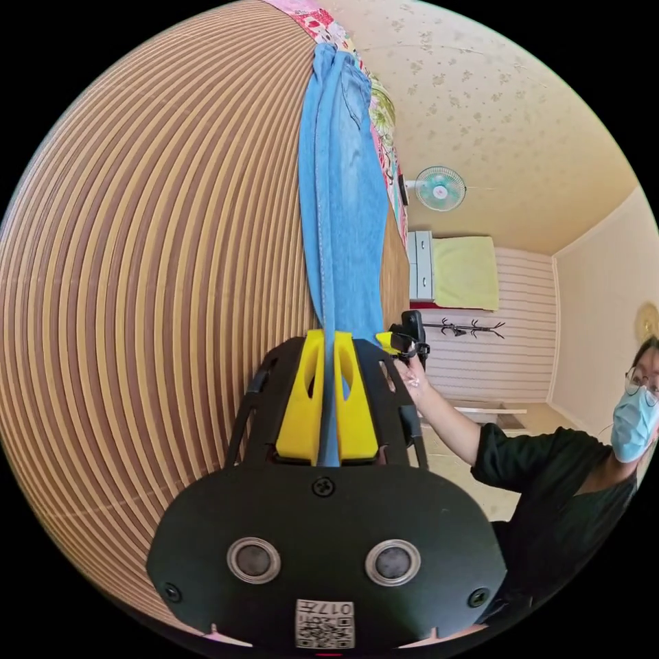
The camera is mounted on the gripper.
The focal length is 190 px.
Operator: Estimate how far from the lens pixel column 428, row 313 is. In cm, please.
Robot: 240.0 centimetres.
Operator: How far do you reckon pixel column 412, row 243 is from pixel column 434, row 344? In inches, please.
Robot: 53.5 inches.
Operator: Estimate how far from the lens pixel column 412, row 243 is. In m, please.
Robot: 2.012 metres.
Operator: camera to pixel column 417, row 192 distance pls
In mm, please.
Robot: 1034 millimetres.
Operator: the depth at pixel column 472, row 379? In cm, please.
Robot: 223.8 centimetres.
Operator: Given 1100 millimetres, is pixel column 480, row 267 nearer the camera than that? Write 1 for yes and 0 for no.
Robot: 0
